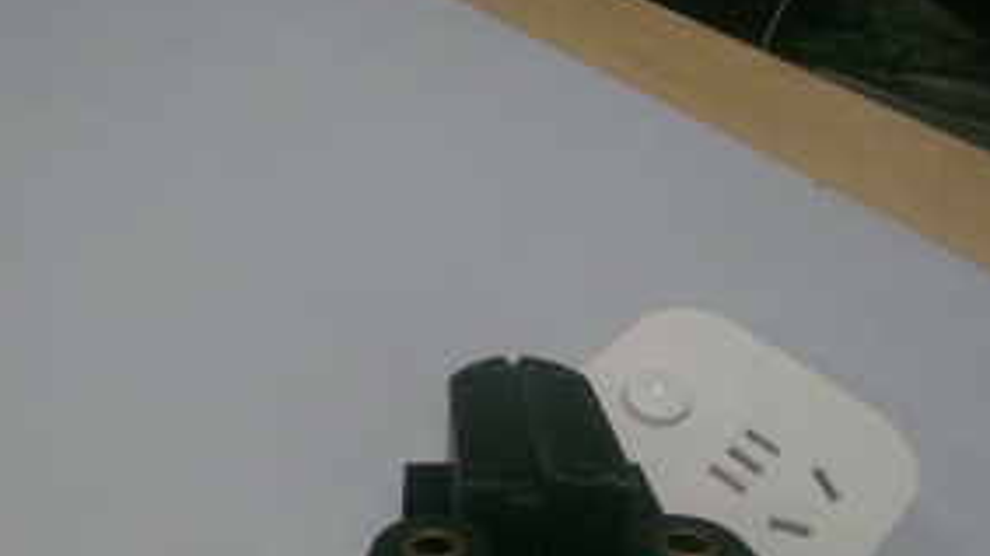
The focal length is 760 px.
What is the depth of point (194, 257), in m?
0.240
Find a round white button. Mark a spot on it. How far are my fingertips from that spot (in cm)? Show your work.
Where the fingertips would meet: at (489, 418), depth ≈ 11.2 cm
Round white button: at (655, 389), depth ≈ 16.4 cm
Ahead = object depth − fingertip depth = 16.4 − 11.2 = 5.2 cm
Right of the fingertips ≈ 4.0 cm
Down from the fingertips ≈ -0.3 cm
Straight-line distance = √(ahead² + right² + down²) = √(5.2² + 4.0² + (-0.3)²) = 6.6 cm
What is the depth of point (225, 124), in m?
0.286
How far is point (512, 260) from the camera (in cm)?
23.8
